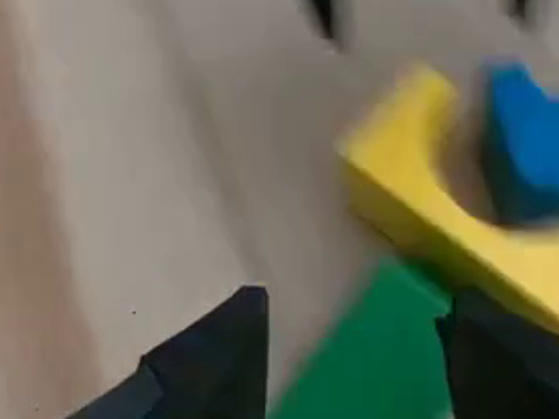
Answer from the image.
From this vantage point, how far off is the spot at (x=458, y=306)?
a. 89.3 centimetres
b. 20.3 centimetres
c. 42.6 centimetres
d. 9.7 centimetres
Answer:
d
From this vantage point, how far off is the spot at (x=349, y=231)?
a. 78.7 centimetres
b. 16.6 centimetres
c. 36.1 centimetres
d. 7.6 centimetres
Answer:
b
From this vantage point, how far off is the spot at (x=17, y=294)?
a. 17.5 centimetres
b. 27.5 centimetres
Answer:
a
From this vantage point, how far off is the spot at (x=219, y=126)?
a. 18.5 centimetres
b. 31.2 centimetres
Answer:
a
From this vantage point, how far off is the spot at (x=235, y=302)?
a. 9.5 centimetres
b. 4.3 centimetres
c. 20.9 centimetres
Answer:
a
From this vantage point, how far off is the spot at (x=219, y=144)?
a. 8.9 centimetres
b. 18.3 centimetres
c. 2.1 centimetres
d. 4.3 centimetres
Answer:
b
